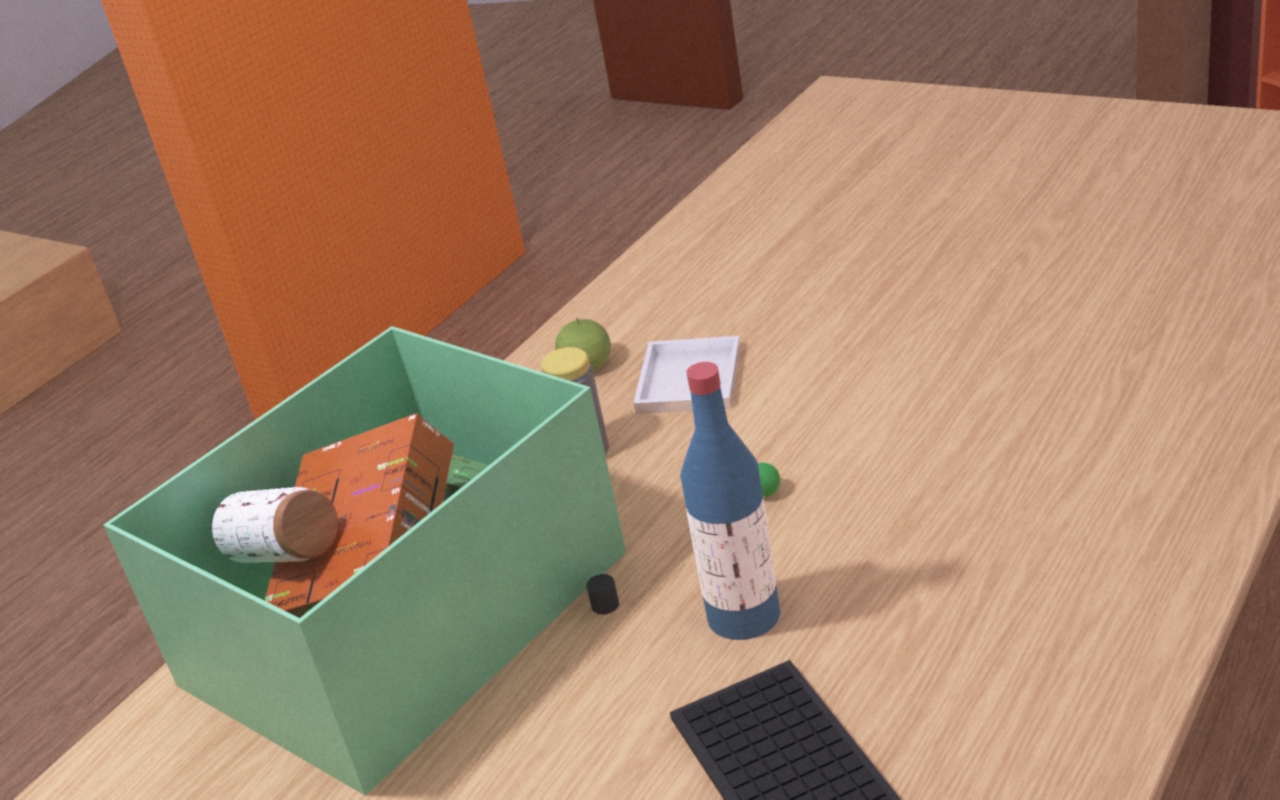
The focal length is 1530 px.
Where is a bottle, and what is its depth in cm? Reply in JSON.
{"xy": [727, 517], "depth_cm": 145.7}
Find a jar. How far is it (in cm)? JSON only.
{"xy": [275, 525], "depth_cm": 148.7}
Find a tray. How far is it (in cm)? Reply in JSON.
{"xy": [671, 367], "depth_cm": 198.5}
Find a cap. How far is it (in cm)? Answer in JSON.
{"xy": [602, 594], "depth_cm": 159.4}
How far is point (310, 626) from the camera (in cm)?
134.2
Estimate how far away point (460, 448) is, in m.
1.785
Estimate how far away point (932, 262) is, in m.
2.104
